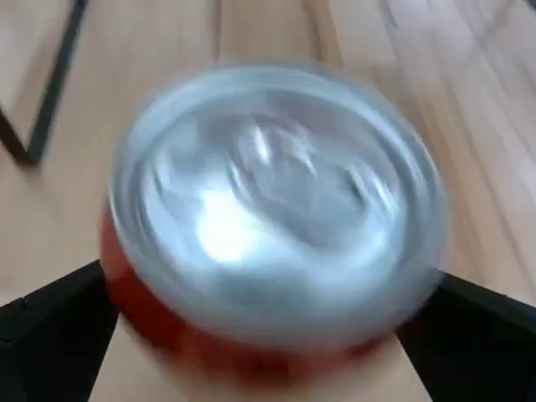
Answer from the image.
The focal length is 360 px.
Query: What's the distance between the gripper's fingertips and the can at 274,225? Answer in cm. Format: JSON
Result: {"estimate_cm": 3.7}
